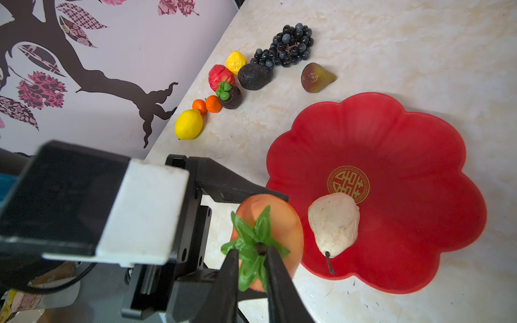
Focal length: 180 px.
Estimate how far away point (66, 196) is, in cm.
5.3
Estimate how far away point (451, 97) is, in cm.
27.0
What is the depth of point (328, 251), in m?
0.215
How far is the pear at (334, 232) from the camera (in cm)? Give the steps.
Physical size ≈ 5.9 cm
Opposite edges: (315, 239), (358, 224)
Size in pixels = √((358 - 315)² + (239 - 224)²) = 46 px
Distance from the camera = focal length · physical size / size in pixels = 180 · 5.9 / 46 = 23.1 cm
